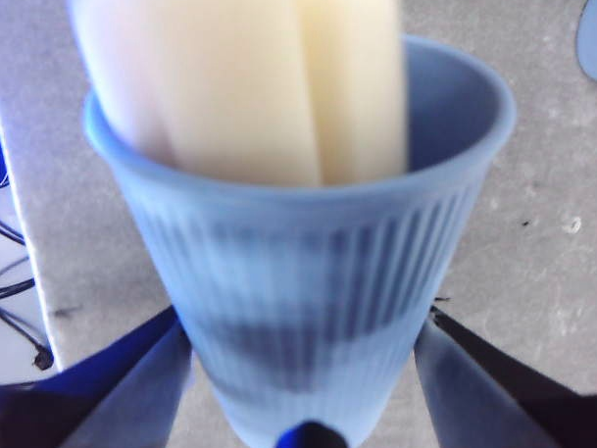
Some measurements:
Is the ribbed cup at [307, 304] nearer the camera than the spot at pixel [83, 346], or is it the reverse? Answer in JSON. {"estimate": "ribbed cup at [307, 304]"}
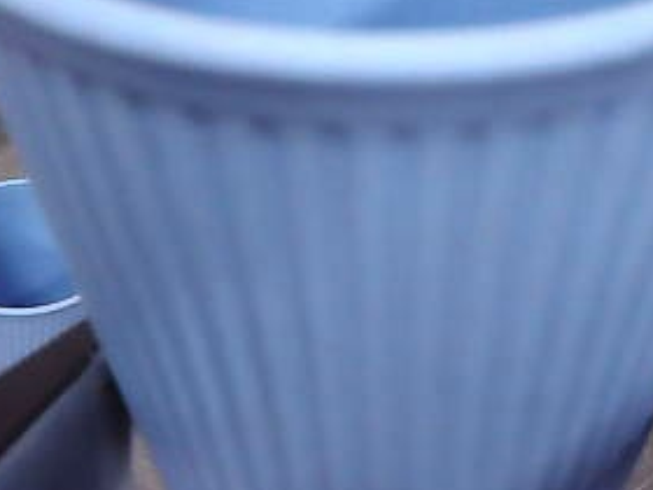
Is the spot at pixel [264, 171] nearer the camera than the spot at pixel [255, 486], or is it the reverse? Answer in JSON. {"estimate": "spot at pixel [264, 171]"}
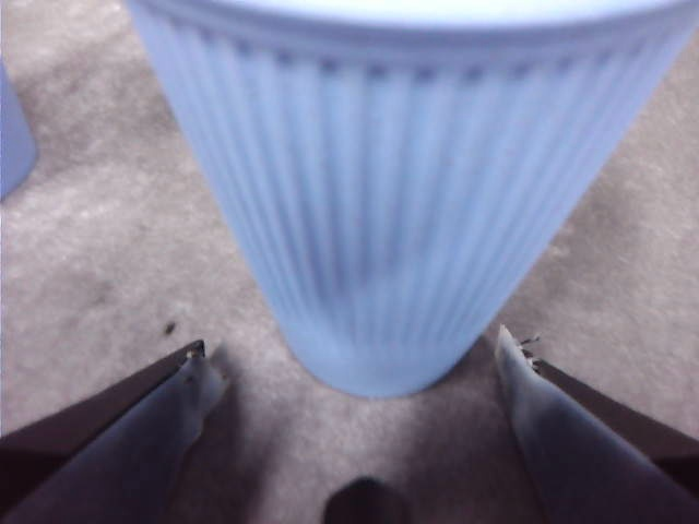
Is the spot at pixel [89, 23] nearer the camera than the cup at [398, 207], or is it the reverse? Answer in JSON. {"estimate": "cup at [398, 207]"}
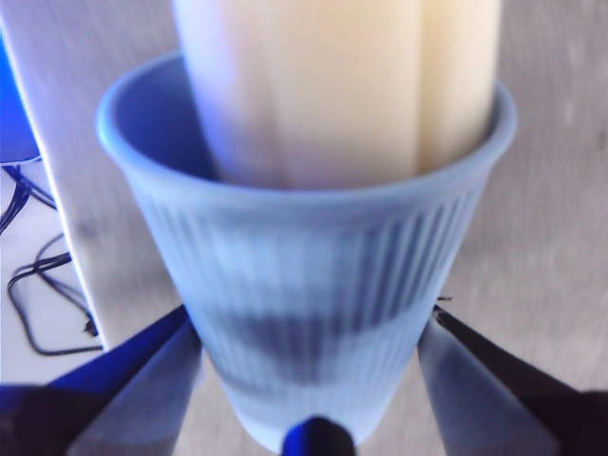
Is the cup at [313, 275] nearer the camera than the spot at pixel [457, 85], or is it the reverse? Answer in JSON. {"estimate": "cup at [313, 275]"}
